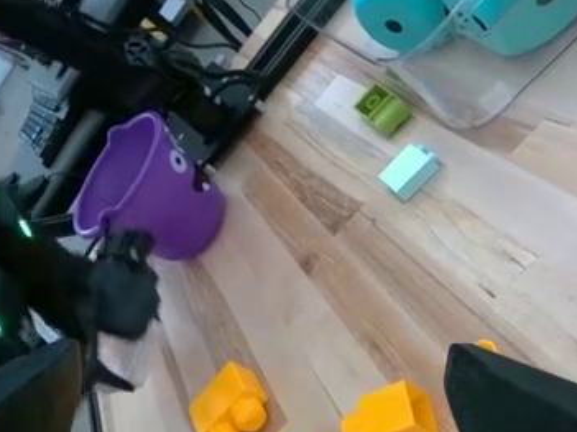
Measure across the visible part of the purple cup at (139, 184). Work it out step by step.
True span ≈ 19.1 cm
Opposite edges: (94, 162), (223, 225)
Span in pixels = √((223 − 94)² + (225 − 162)²) = 144 px
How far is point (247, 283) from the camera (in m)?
0.568
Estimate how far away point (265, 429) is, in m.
0.459
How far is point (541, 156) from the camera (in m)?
0.377
